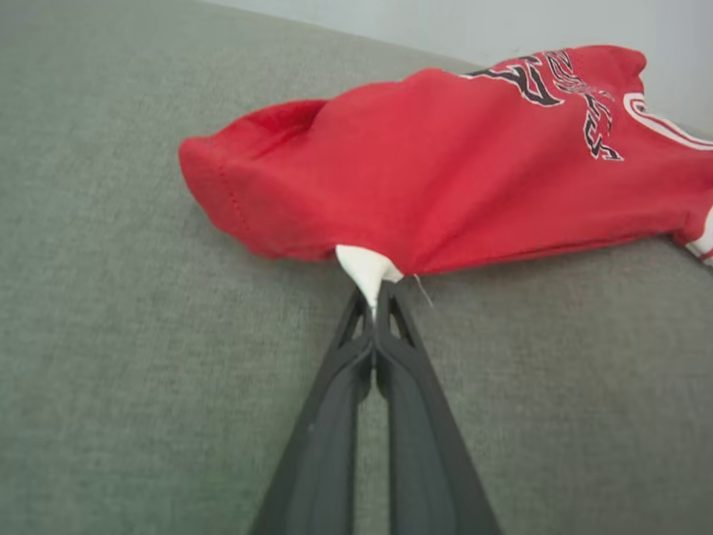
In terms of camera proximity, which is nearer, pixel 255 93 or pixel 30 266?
pixel 30 266

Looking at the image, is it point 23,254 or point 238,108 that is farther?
point 238,108

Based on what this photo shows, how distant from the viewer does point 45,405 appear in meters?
0.106

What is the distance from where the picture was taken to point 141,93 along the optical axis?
19.5cm

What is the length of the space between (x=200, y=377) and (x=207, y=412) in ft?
0.038

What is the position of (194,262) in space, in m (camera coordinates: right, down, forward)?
(-0.061, -0.002, 0.138)

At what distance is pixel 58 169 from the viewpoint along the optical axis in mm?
152

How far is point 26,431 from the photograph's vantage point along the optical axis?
102 millimetres

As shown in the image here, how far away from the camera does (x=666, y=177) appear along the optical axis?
0.223 m

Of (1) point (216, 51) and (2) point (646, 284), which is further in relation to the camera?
(1) point (216, 51)

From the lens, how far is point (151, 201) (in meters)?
0.151

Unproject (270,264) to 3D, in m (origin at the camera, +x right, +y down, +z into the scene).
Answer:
(-0.034, -0.001, 0.144)

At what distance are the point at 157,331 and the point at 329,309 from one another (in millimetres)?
59

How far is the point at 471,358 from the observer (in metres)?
0.138

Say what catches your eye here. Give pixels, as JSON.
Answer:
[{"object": "garment", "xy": [474, 171]}]

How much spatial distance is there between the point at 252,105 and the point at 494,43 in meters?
0.497

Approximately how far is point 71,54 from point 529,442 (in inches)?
12.25

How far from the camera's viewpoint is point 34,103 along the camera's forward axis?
17.6cm
